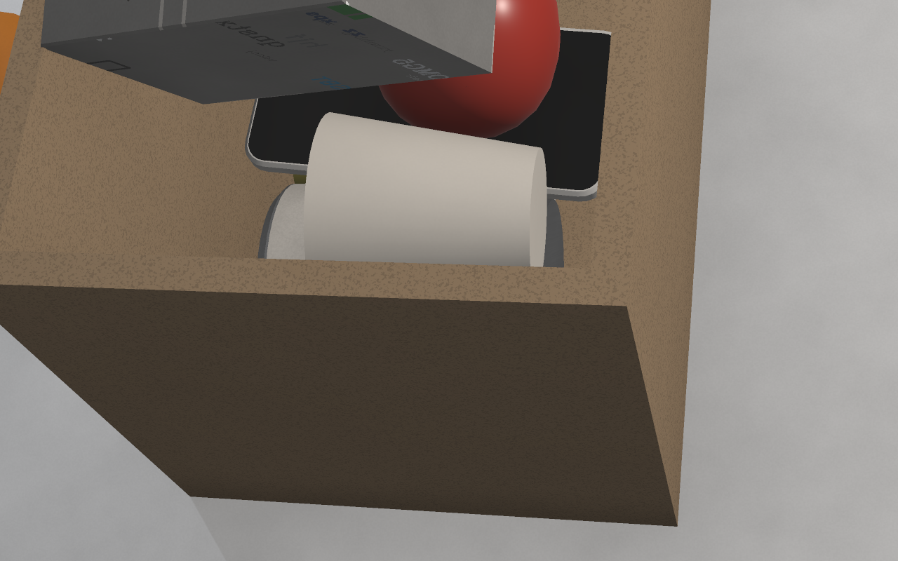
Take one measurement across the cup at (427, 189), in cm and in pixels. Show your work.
Real size ~ 8.7 cm
Edge pixels: (305, 185), (545, 193)
Size in the image = sqrt((545 - 305)**2 + (193 - 185)**2) = 240 px
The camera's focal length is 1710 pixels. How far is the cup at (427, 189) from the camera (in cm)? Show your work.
Distance = focal length * real size / size in the image = 1710 * 8.7 / 240 = 62.0 cm
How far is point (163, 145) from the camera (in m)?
0.64
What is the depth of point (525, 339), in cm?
49.6
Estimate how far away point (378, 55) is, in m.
0.52
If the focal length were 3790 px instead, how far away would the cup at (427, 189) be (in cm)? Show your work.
Distance = focal length * real size / size in the image = 3790 * 8.7 / 240 = 137.4 cm
